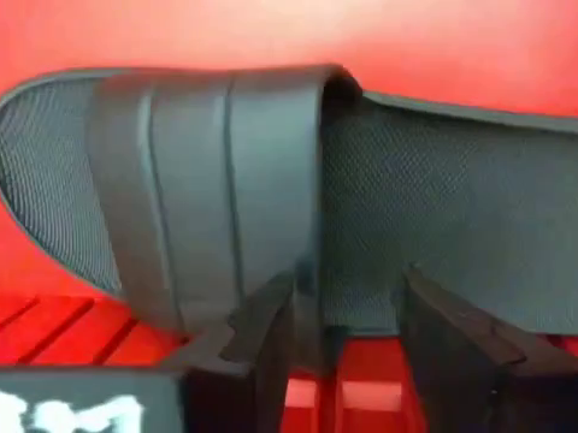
Query: Estimate the distance from the camera to point [346, 191]. (in centimetres)
Result: 15.6
Query: Compute the depth of point [423, 57] in camera coordinates. (in centimetres)
Result: 15.2
Query: Is point [210, 29] at less than 6 cm from the camera? Return a boolean.
Result: false
Query: At what distance from the camera does point [270, 307] appear? (in centimetres)
Result: 7.8
Query: For this image, determine the depth of point [40, 271]. (in centimetres)
Result: 20.0
Query: Report the point-to-point distance between point [423, 57] and point [346, 191]. (in centimetres)
Result: 6.2
Query: From the camera's viewpoint, is point [422, 365] closer in than point [363, 280]? Return a boolean.
Result: true
Query: I want to know how far point [210, 29] is from point [40, 271]. (in centimetres)
Result: 14.5
